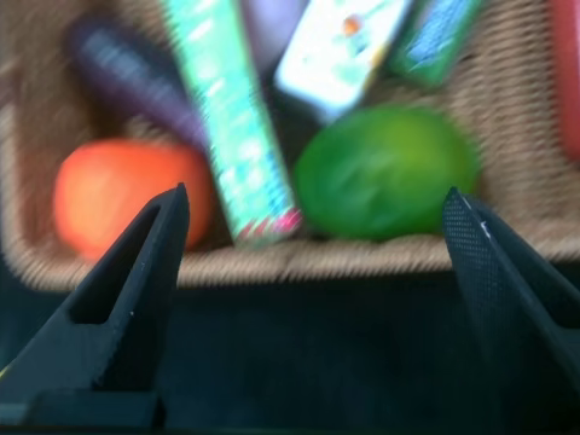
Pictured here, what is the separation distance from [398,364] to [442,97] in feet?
0.499

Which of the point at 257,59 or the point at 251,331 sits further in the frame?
the point at 251,331

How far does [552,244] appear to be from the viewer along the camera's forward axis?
153 millimetres

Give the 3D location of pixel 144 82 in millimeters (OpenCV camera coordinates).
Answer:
(-74, -68, 199)

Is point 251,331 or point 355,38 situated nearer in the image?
point 355,38

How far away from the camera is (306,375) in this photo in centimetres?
23.2

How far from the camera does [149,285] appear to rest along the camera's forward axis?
0.091m

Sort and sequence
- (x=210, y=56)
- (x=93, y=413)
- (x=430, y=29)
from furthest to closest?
(x=430, y=29) → (x=210, y=56) → (x=93, y=413)

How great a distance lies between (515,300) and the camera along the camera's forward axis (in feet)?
0.281

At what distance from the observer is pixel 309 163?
17.9 centimetres

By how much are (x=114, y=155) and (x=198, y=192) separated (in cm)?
4.2

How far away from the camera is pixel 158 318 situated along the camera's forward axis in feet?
0.323

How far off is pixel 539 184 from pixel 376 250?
11.2 cm

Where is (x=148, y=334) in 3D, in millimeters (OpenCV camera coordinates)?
(-33, 27, 91)

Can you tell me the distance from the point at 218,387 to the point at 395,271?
0.424ft

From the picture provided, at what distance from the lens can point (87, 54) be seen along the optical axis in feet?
0.662

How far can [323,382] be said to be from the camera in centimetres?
23.0

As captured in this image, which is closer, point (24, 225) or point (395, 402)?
point (24, 225)

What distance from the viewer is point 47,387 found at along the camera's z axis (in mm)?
65

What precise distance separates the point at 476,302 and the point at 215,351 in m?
0.177

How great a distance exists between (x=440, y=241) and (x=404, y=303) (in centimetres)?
7.3

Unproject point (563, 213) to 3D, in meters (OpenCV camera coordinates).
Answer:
(0.144, -0.002, 0.207)

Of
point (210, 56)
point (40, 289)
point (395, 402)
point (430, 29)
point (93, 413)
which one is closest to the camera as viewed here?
point (93, 413)
